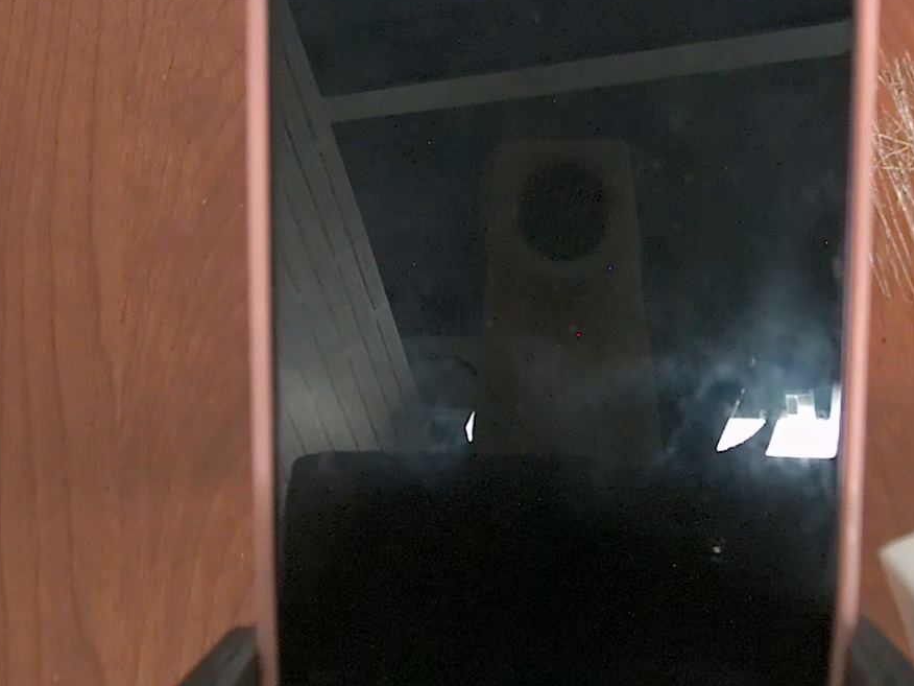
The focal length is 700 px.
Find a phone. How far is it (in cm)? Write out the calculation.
Position in the image: (593, 521)
Edges: (251, 356), (863, 356)
Size in the image = 863 - 251 = 612 px
Actual size ≈ 7.7 cm
Distance = focal length × actual size / size in the image = 700 × 7.7 / 612 = 8.8 cm
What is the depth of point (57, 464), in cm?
22.0
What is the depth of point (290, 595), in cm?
9.1
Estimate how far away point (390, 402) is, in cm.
9.0
